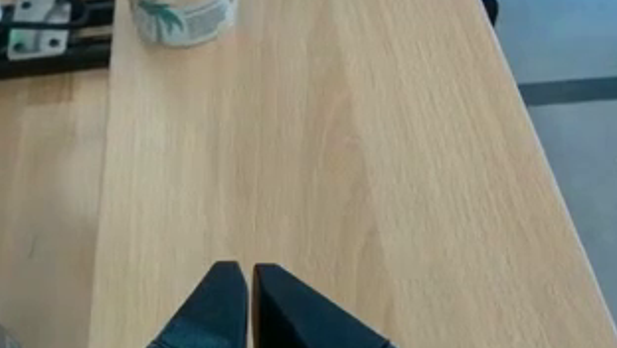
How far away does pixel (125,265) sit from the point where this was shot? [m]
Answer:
From the lens, pixel (125,265) is about 0.262 meters away.
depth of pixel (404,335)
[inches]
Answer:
The depth of pixel (404,335) is 9.8 inches.
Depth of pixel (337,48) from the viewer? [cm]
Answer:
The camera sees pixel (337,48) at a depth of 33.7 centimeters.
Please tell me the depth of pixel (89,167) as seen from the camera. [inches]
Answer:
The distance from the camera to pixel (89,167) is 18.5 inches.
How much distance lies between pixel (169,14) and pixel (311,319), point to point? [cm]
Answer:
The real-world distance between pixel (169,14) and pixel (311,319) is approximately 26.8 centimeters.
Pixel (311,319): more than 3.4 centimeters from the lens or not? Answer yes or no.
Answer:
Yes.
